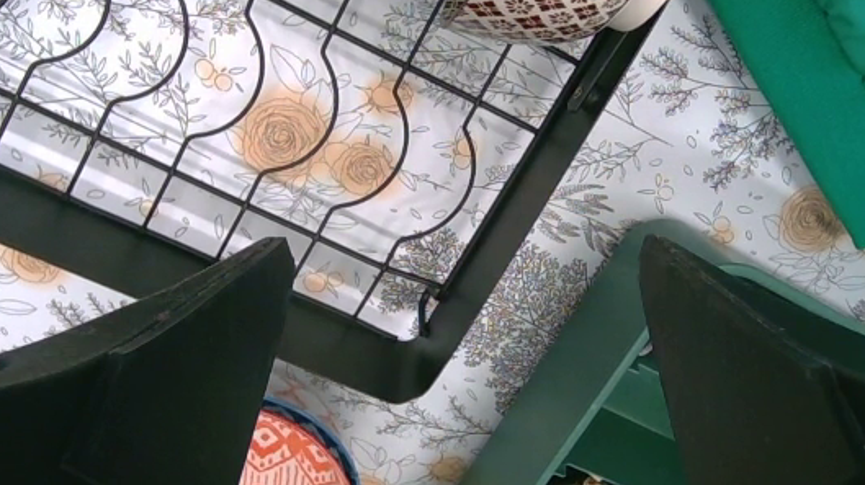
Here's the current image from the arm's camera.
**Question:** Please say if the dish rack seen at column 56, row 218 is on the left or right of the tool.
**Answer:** Left

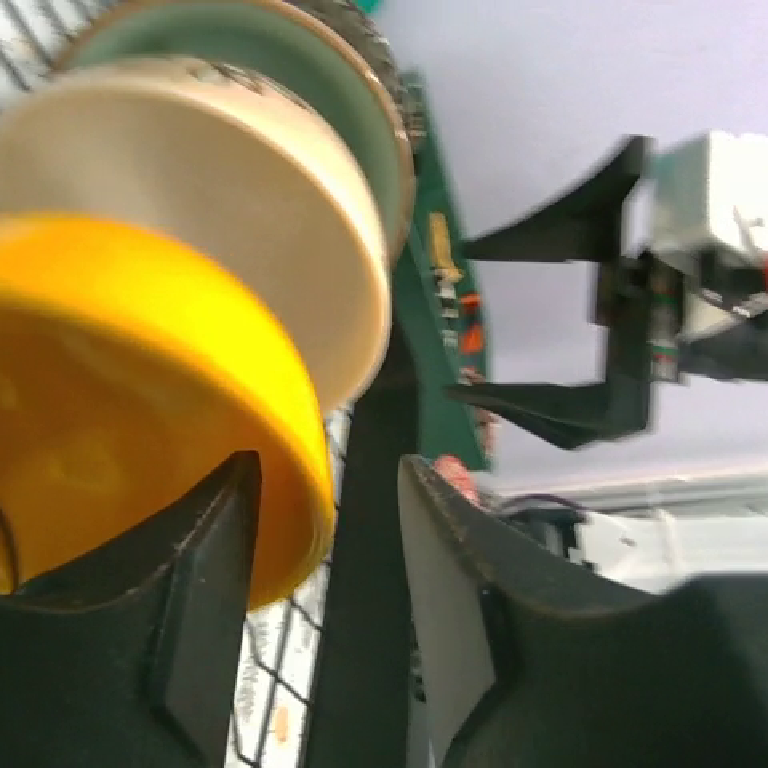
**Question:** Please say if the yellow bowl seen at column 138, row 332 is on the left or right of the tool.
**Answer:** Left

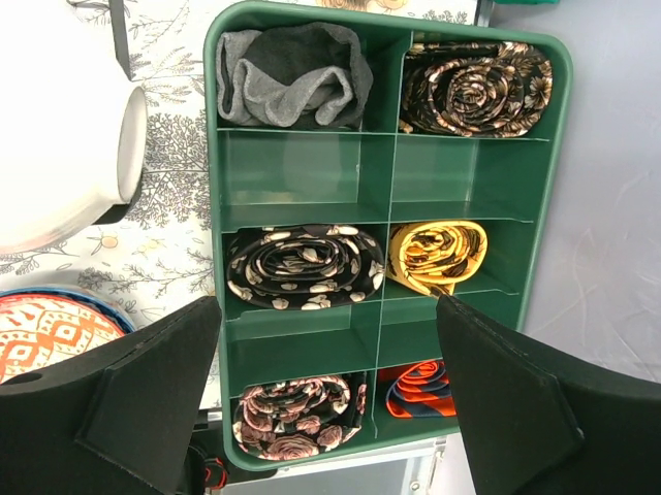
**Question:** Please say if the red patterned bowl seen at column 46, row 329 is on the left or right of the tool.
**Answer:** Left

